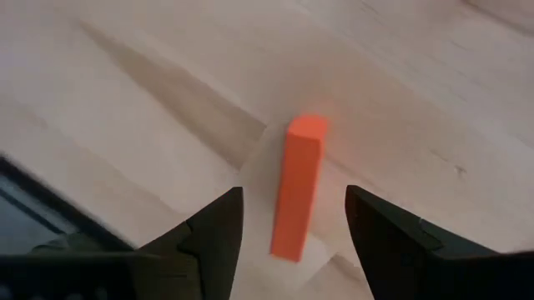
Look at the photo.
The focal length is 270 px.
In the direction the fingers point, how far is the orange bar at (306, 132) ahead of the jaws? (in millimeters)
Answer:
7
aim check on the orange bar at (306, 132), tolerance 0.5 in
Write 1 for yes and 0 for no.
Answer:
0
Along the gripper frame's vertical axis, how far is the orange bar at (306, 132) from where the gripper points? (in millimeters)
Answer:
25 up
